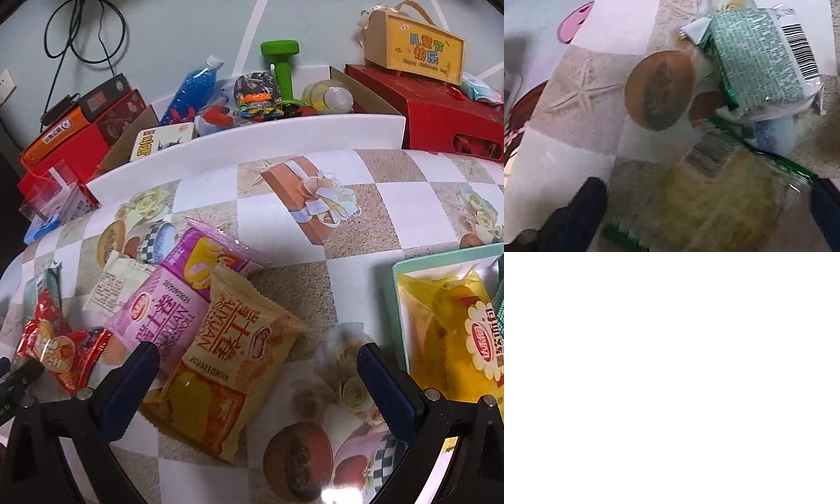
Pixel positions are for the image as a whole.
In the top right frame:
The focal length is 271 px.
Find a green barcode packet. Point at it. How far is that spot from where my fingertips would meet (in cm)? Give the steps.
Where the fingertips would meet: at (705, 177), depth ≈ 13.1 cm
Green barcode packet: at (761, 64), depth ≈ 12.7 cm
Ahead = object depth - fingertip depth = 12.7 - 13.1 = -0.4 cm
Right of the fingertips ≈ 2.7 cm
Down from the fingertips ≈ -5.5 cm
Straight-line distance = sqrt(ahead^2 + right^2 + down^2) = sqrt((-0.4)^2 + 2.7^2 + (-5.5)^2) = 6.1 cm
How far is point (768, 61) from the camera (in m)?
0.128
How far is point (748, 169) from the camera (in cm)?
11.0
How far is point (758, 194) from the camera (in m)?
0.105
